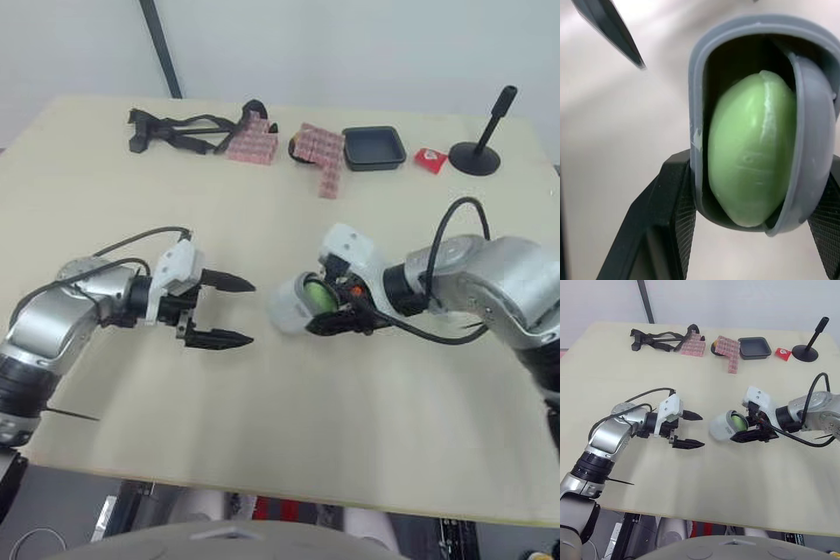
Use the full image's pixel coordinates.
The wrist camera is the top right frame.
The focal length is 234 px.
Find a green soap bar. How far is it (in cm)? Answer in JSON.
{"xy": [751, 155], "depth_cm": 5.6}
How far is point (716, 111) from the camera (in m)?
0.064
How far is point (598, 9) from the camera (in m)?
0.116
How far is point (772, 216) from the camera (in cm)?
6.7
